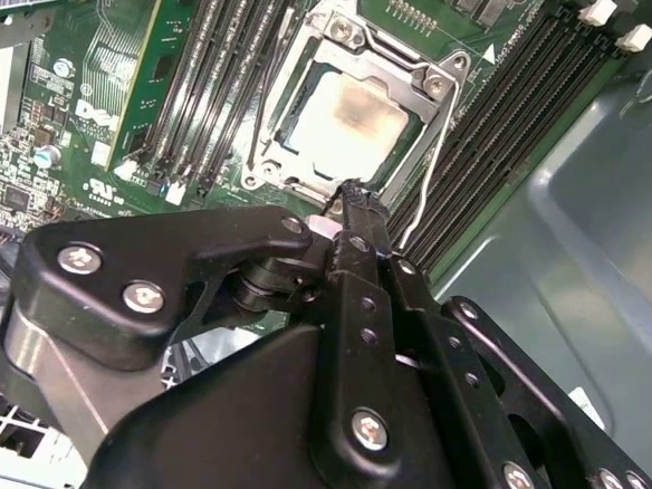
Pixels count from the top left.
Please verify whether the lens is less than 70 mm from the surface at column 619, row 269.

no

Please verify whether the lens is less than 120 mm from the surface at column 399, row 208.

no

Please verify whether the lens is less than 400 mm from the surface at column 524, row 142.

yes

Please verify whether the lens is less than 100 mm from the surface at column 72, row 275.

yes

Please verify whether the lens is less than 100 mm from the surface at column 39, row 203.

no

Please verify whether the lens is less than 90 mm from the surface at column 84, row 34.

no

